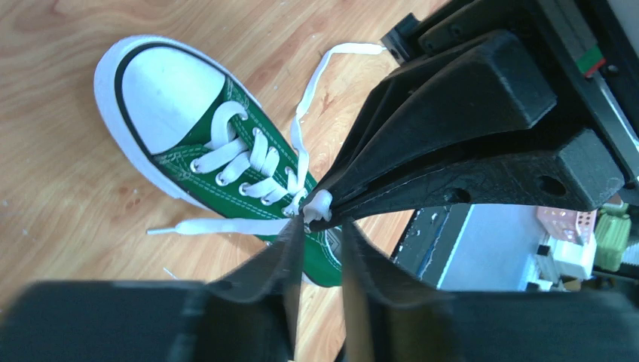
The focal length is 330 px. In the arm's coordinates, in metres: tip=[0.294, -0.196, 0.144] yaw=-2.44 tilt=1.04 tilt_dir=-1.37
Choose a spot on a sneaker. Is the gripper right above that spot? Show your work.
Sneaker: at (196, 135)
Where the gripper would land: (316, 221)
Gap right in the image: about -0.026 m
Gap up in the image: about 0.045 m
Image right, in the arm's axes = (cos(yaw), sin(yaw)) = (cos(-2.44), sin(-2.44)) = (-0.764, -0.645)
Image up, in the arm's axes = (-sin(yaw), cos(yaw)) = (0.645, -0.764)
Move = gap right * image right + gap up * image up = -0.026 * (-0.764, -0.645) + 0.045 * (0.645, -0.764) = (0.049, -0.018) m
Goal = tip + move = (0.294, -0.196) + (0.049, -0.018) = (0.343, -0.214) m
Distance to move = sqrt(0.049^2 + (-0.018)^2) = 0.052 m
Lined up (within 0.02 m)? 0.052 >= 0.02, so no
